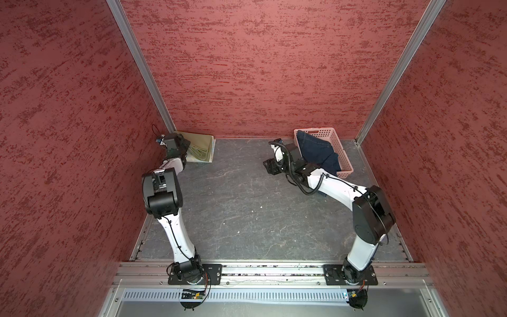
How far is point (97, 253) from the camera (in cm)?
66.3
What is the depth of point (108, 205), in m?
0.709
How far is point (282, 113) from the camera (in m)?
1.115
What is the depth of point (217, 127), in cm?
121.1
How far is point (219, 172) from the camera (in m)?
1.073
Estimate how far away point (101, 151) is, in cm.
67.6
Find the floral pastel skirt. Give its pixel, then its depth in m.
(214, 140), 1.218 m
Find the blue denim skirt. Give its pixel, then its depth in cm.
(311, 145), 117.4 cm
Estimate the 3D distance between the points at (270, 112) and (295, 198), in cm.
50.4
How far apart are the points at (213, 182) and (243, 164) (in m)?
0.201
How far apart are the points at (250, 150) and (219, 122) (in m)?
0.258
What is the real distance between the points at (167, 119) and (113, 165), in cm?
46.6
